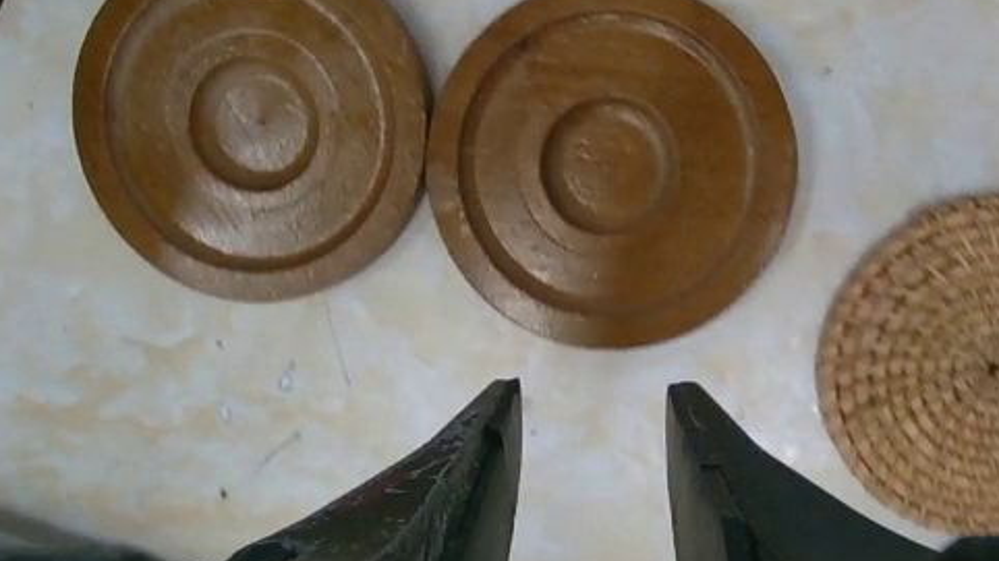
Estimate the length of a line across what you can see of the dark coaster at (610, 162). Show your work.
Physical size ≈ 10.8 cm
Edge pixels: (427, 163), (794, 163)
Apparent size = 794 − 427 = 367 px
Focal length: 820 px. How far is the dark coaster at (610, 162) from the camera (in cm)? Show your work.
Distance = focal length × physical size ÷ apparent size = 820 × 10.8 ÷ 367 = 24.1 cm
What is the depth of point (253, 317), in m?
0.261
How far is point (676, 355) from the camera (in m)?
0.256
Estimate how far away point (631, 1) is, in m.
0.232
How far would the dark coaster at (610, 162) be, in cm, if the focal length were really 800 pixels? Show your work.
Distance = focal length × physical size ÷ apparent size = 800 × 10.8 ÷ 367 = 23.5 cm
